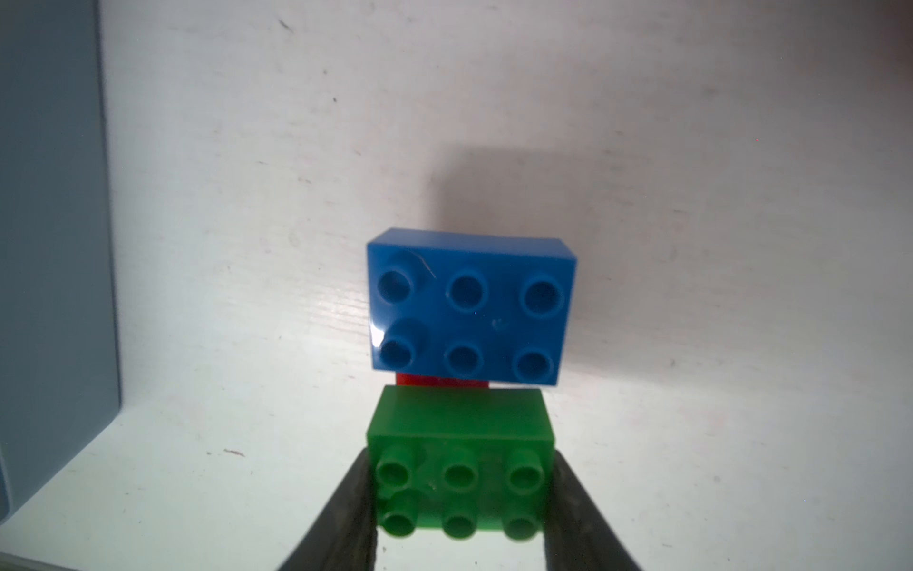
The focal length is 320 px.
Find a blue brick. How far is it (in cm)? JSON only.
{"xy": [470, 307], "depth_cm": 7.1}
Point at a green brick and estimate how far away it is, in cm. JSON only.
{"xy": [458, 429], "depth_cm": 7.6}
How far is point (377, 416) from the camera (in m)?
0.079
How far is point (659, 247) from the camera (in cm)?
10.5
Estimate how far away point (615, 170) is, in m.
0.098
